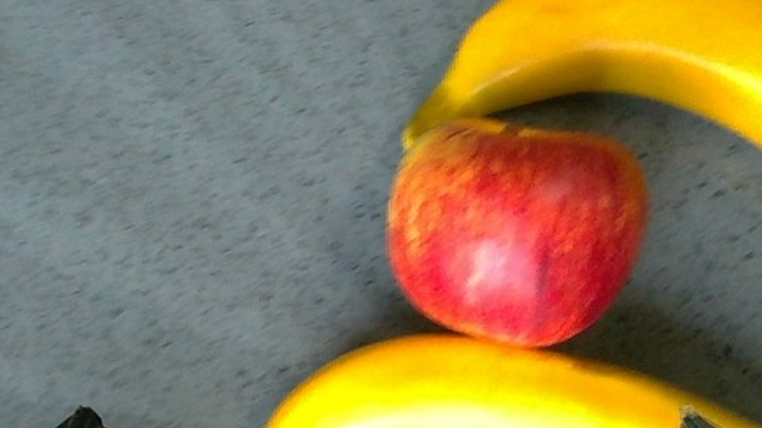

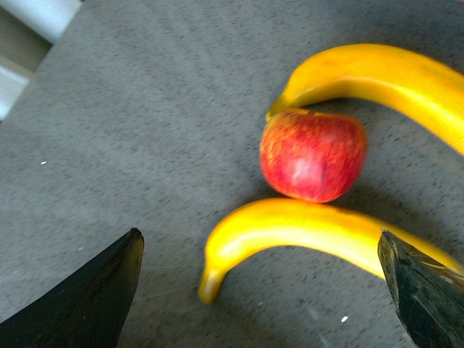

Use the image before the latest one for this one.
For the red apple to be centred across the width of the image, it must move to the left.
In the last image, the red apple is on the right.
